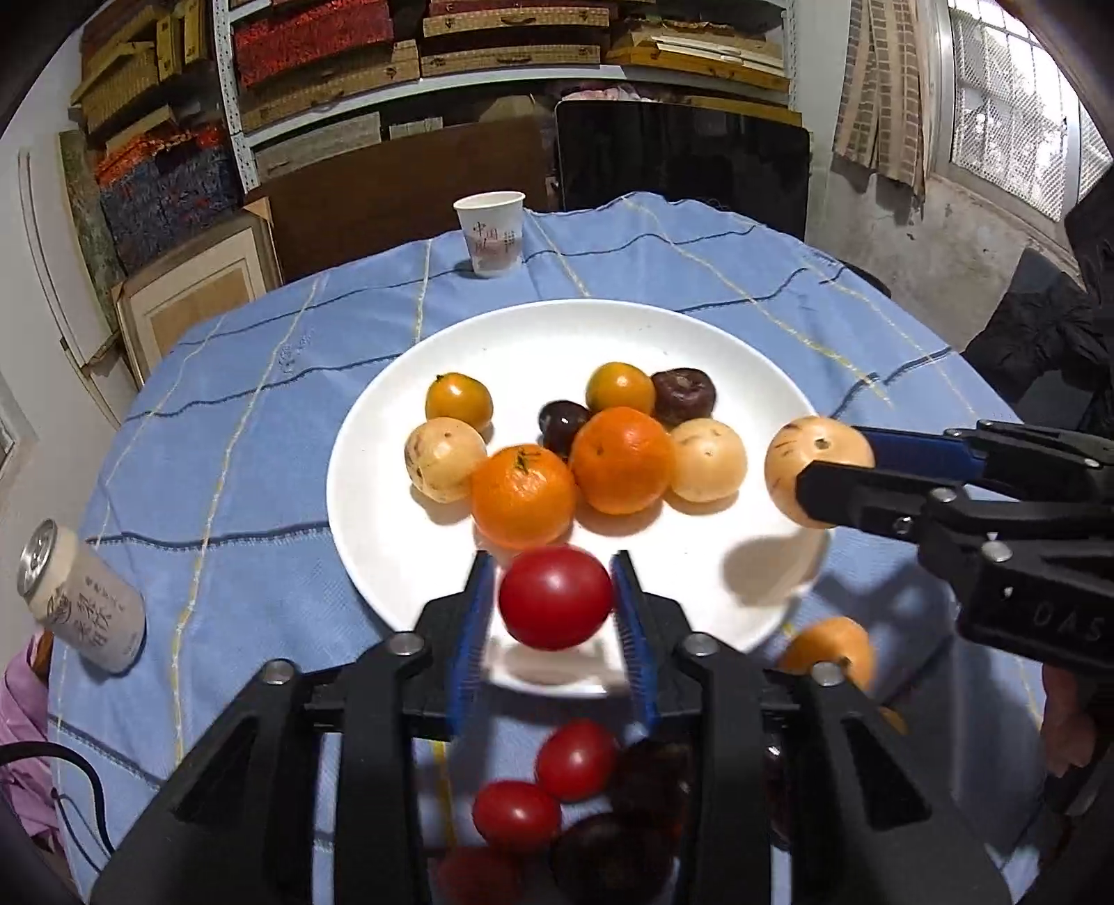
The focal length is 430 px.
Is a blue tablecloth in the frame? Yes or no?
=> Yes
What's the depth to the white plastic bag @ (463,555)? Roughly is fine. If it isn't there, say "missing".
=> missing
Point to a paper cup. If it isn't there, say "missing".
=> (489,232)
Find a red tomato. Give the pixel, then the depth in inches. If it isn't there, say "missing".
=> (555,598), 4 in
